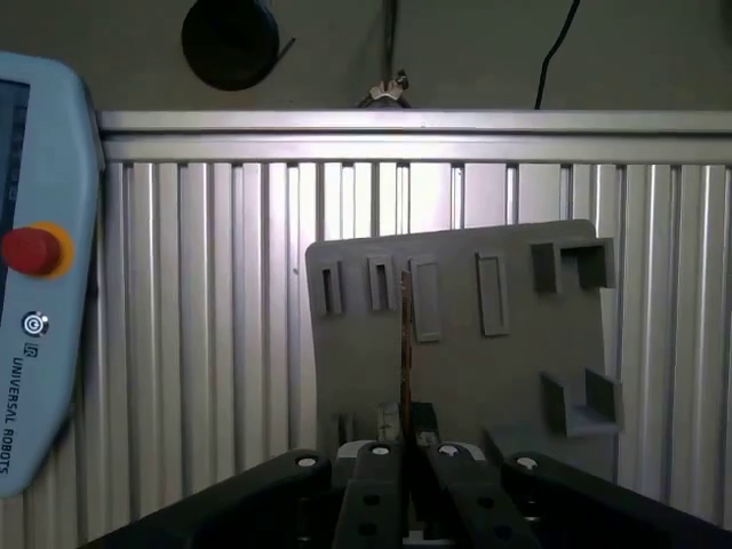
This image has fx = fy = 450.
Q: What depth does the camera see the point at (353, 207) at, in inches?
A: Around 13 in
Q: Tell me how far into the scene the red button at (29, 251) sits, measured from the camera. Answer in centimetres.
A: Around 27 cm
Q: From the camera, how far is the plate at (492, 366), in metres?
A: Around 0.32 m
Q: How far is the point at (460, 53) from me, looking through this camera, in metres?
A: Around 1.10 m
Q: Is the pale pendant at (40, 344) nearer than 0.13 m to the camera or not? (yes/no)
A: No
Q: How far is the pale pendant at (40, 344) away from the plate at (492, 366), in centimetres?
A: Around 31 cm
